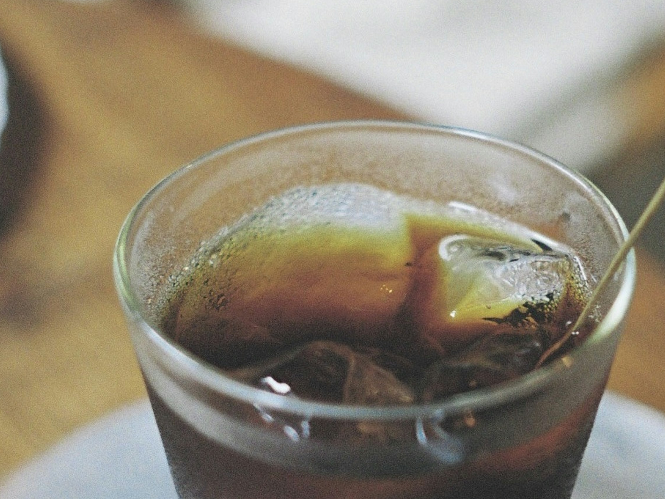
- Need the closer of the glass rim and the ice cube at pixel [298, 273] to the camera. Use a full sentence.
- Of the glass rim and the ice cube at pixel [298, 273], nearest the camera position is the glass rim.
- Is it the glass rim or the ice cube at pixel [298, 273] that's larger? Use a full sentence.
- In the comparison of the glass rim and the ice cube at pixel [298, 273], the larger is the glass rim.
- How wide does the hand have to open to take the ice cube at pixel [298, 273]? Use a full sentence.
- For the ice cube at pixel [298, 273], the width is 2.7 centimetres.
